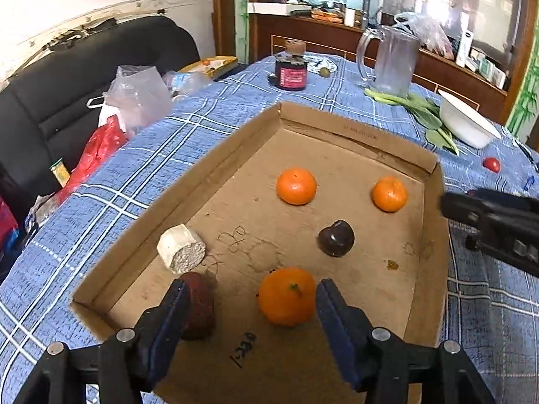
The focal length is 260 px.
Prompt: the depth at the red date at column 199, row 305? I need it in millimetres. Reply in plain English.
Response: I'd say 139 millimeters.

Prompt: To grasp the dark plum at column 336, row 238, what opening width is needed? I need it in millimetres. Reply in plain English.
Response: Just about 28 millimeters.

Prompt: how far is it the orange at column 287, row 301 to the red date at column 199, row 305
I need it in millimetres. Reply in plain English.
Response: Roughly 50 millimeters in a straight line.

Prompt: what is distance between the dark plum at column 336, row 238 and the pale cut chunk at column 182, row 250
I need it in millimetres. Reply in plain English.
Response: I get 107 millimeters.

